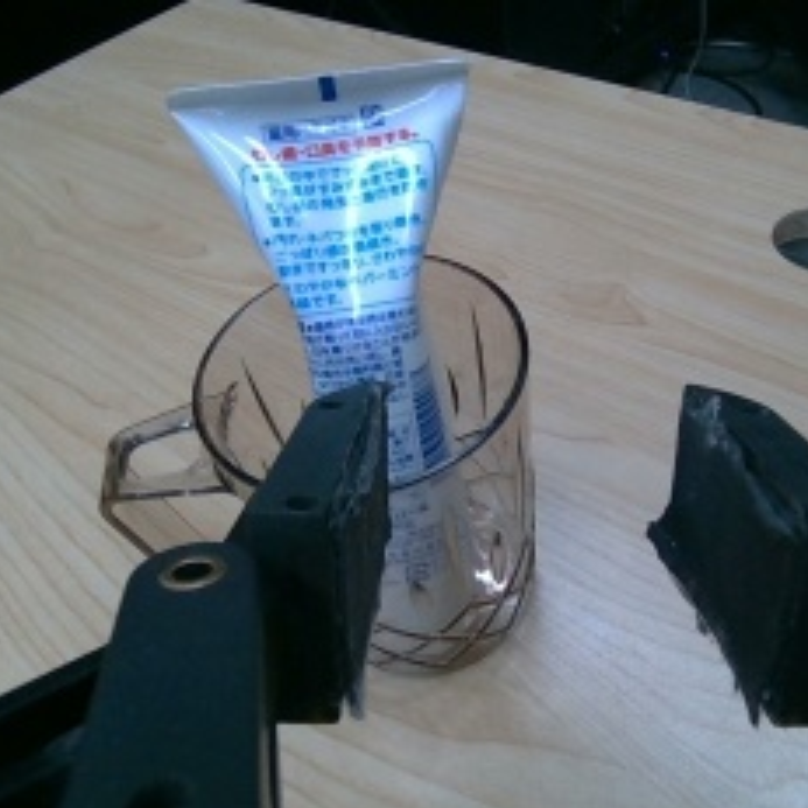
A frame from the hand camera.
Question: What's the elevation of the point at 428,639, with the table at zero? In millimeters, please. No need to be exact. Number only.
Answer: 21

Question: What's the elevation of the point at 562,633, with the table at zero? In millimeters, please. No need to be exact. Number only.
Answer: 0

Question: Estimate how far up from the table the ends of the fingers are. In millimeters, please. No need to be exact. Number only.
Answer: 130

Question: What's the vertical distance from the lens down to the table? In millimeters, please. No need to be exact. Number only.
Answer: 220

